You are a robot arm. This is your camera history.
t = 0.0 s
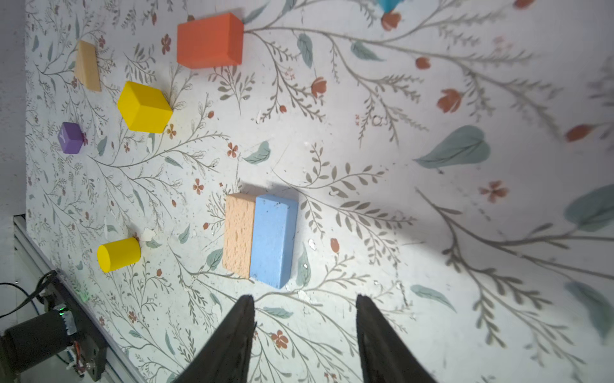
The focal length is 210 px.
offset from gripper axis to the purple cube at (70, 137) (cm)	32 left, 1 up
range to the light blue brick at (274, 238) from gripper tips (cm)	6
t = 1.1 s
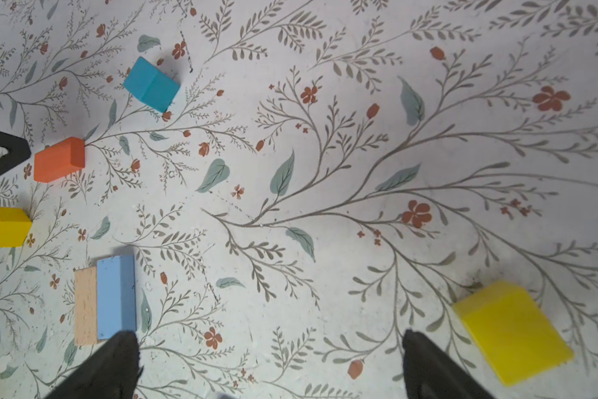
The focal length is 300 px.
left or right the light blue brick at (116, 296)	left
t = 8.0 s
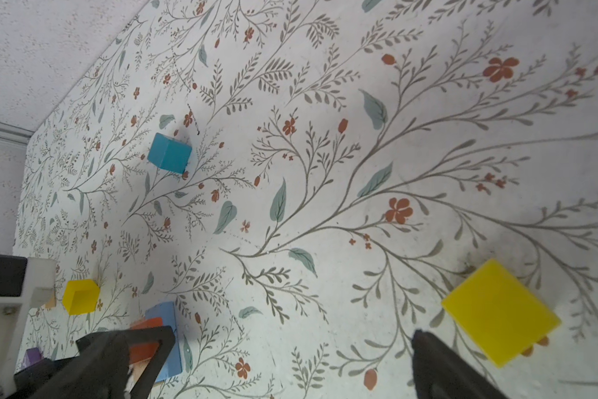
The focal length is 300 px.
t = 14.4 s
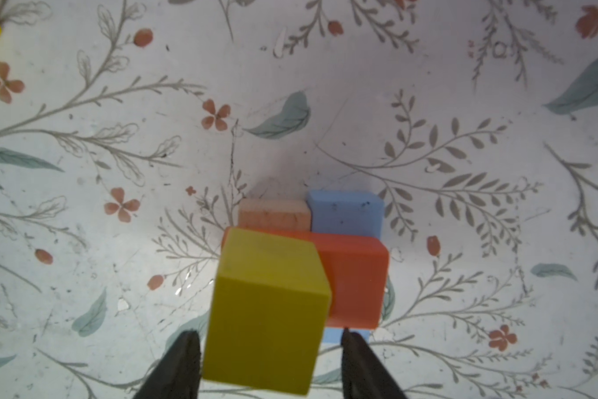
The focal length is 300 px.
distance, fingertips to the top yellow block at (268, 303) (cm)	3
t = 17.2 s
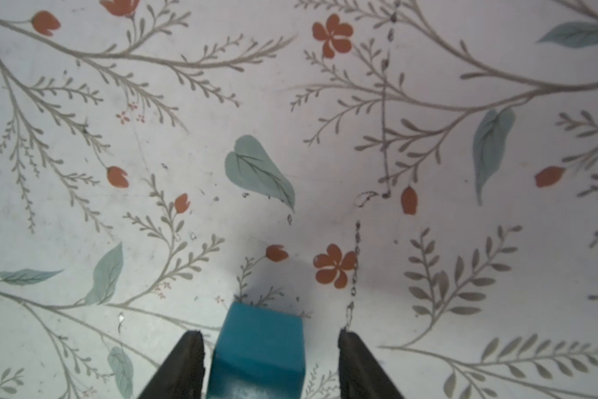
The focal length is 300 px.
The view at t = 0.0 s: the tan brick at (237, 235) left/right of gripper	left
